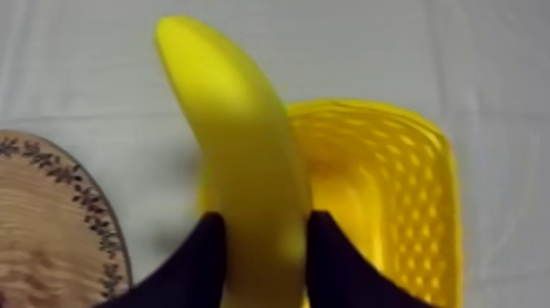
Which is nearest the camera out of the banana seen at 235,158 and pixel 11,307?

I'd say the banana seen at 235,158.

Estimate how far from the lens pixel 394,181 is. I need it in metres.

Pixel 394,181 sits about 0.371 metres away.

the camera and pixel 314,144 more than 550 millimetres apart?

no

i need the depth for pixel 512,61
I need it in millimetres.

About 429 millimetres.

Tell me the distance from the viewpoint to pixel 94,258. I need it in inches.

Looks like 13.9 inches.

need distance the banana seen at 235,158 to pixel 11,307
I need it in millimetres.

They're about 362 millimetres apart.

